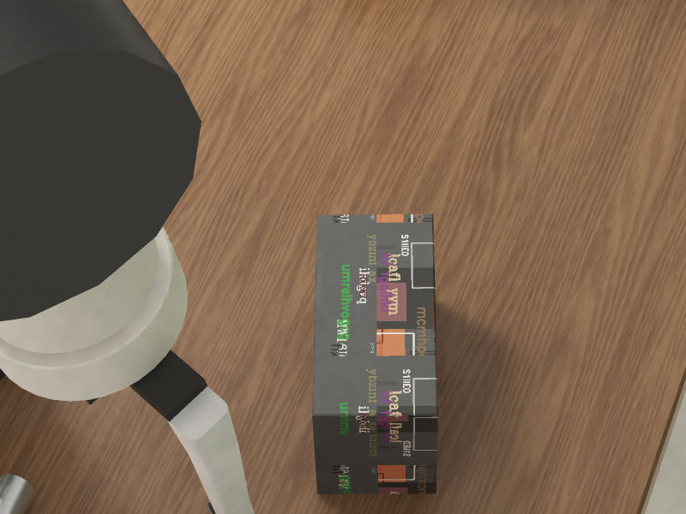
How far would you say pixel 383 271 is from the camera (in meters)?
1.019

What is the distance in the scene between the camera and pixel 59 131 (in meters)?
0.548

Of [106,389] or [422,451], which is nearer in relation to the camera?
[106,389]

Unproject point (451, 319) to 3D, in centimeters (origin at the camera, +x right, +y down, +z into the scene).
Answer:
(5.9, 3.4, 109.0)

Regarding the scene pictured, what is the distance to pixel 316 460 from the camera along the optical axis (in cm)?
99.8

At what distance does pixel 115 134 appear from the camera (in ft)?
1.840

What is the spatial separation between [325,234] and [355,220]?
1.8 centimetres

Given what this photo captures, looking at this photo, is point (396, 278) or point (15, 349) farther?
point (396, 278)

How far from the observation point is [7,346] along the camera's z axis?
679mm

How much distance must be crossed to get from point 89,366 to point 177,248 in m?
0.456

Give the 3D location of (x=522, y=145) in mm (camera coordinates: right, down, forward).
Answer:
(104, -65, 1167)

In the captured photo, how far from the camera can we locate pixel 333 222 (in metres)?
1.040

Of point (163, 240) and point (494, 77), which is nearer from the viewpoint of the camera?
point (163, 240)

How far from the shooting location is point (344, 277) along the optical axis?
3.338ft

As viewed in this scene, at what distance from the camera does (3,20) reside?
53.3 cm

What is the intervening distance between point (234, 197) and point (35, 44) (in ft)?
2.037

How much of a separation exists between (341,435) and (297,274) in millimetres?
155
